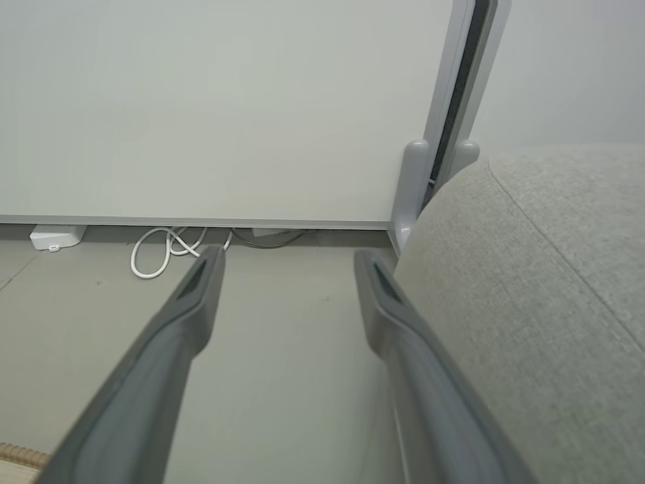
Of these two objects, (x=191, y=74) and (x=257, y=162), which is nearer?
(x=191, y=74)

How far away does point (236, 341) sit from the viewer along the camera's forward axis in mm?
506

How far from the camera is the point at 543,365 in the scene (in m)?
0.151

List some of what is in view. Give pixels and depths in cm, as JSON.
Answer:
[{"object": "grey seat", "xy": [590, 282], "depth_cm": 15.6}, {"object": "white panel", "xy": [166, 108], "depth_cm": 49.4}]

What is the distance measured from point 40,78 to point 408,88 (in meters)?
0.561

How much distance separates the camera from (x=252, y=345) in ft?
1.656

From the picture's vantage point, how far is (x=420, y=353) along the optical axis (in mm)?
70

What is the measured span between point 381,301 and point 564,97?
1.967 ft

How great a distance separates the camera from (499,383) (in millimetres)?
168

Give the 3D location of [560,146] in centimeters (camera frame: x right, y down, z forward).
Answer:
(18.9, -7.6, 27.5)

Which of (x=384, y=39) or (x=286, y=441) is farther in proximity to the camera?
(x=384, y=39)

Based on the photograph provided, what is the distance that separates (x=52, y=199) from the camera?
0.581m

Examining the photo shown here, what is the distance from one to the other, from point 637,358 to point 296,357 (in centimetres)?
41.9

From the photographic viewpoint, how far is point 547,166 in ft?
0.777

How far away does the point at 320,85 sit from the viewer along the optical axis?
0.489 meters

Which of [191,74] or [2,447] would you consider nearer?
[2,447]

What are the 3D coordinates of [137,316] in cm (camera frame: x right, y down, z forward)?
(-31.3, 12.6, 52.7)

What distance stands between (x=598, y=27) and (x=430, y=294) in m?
0.485
